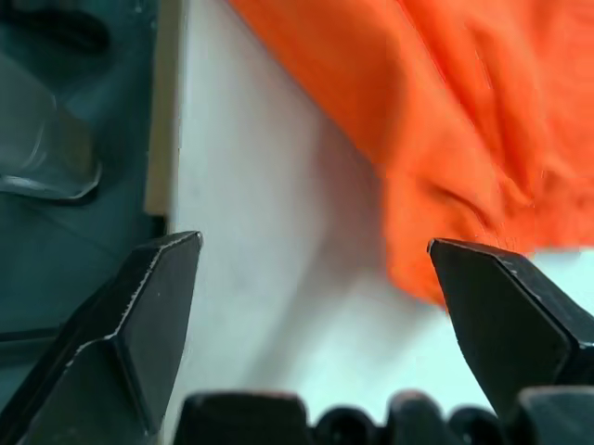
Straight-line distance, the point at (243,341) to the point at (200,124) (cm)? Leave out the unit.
9.2
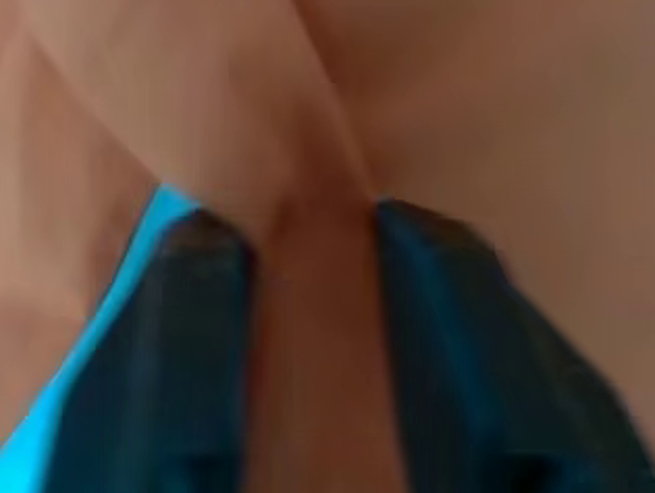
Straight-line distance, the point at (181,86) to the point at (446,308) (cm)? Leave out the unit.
3.5
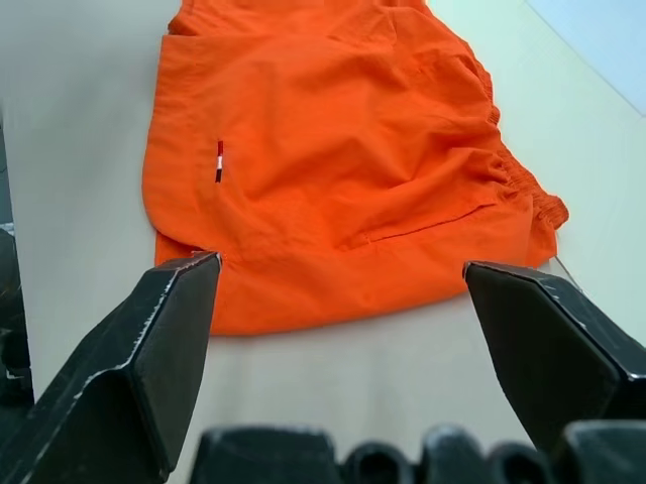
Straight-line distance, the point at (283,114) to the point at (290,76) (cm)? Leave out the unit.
4.0
